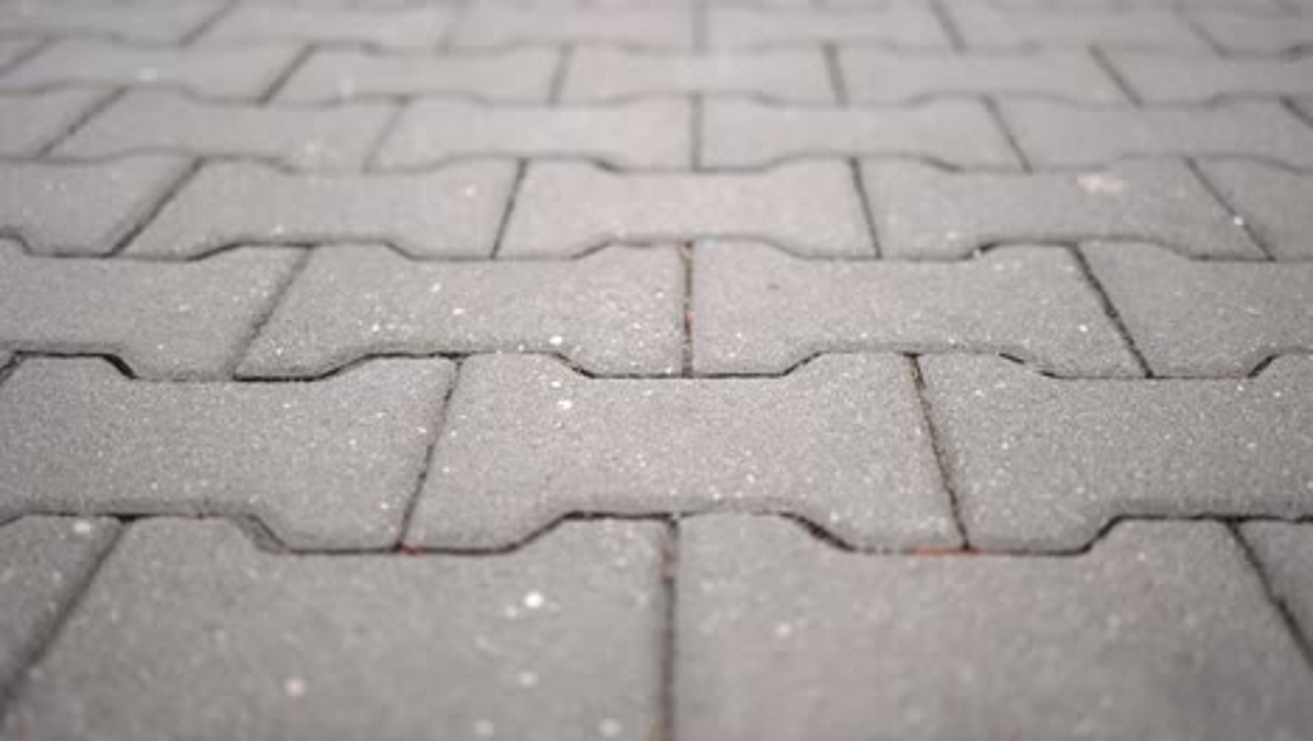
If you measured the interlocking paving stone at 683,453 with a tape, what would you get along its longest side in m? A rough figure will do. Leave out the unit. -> 0.20
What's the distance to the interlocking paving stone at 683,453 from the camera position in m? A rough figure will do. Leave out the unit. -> 0.57
